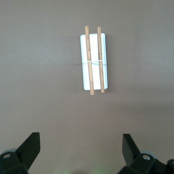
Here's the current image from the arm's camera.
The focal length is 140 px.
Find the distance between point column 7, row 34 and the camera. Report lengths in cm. That's 63.0 centimeters.
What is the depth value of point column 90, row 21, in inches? I'd estimate 23.7 inches.
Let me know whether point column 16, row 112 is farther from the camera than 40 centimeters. Yes.
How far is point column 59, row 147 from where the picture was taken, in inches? Roughly 27.0 inches from the viewpoint.
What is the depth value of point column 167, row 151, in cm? Approximately 65.2 centimeters.
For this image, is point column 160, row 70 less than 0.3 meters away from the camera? No.
